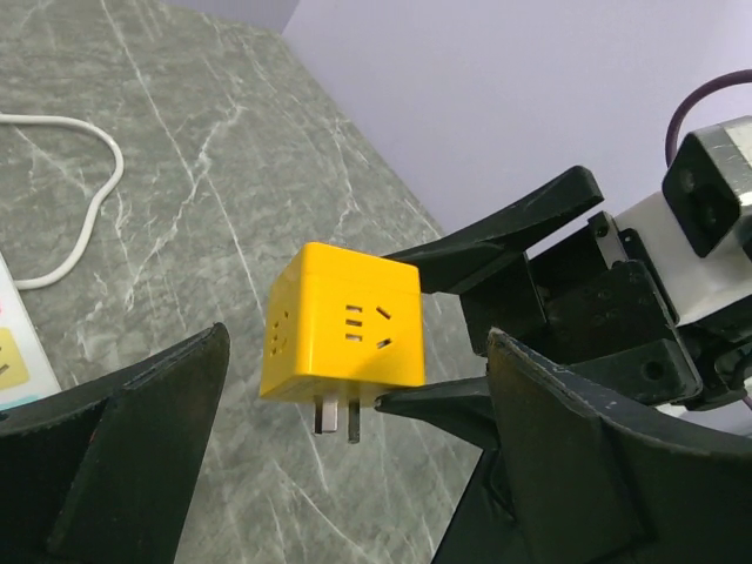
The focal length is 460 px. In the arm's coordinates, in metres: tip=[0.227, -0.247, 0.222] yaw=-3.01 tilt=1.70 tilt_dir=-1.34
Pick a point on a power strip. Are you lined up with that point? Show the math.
Power strip: at (27, 376)
Going straight down, the gripper lands at: (143, 533)
Gap right in the image ~ -0.091 m
Gap up in the image ~ 0.046 m
Image right, in the arm's axes = (cos(yaw), sin(yaw)) = (cos(-3.01), sin(-3.01)) = (-0.991, -0.131)
Image up, in the arm's axes = (-sin(yaw), cos(yaw)) = (0.131, -0.991)
Move = gap right * image right + gap up * image up = -0.091 * (-0.991, -0.131) + 0.046 * (0.131, -0.991) = (0.096, -0.034) m
Goal = tip + move = (0.227, -0.247) + (0.096, -0.034) = (0.323, -0.281) m
Distance to move = sqrt(0.096**2 + (-0.034)**2) = 0.102 m
Lined up (within 0.02 m)? 0.102 >= 0.02, so no
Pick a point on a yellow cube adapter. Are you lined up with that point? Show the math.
Yellow cube adapter: at (343, 343)
Going straight down, the gripper lands at: (143, 533)
Gap right in the image ~ 0.011 m
Gap up in the image ~ 0.023 m
Image right, in the arm's axes = (cos(yaw), sin(yaw)) = (cos(-3.01), sin(-3.01)) = (-0.991, -0.131)
Image up, in the arm's axes = (-sin(yaw), cos(yaw)) = (0.131, -0.991)
Move = gap right * image right + gap up * image up = 0.011 * (-0.991, -0.131) + 0.023 * (0.131, -0.991) = (-0.008, -0.024) m
Goal = tip + move = (0.227, -0.247) + (-0.008, -0.024) = (0.219, -0.271) m
Distance to move = sqrt((-0.008)**2 + (-0.024)**2) = 0.025 m
Lined up (within 0.02 m)? 0.025 >= 0.02, so no
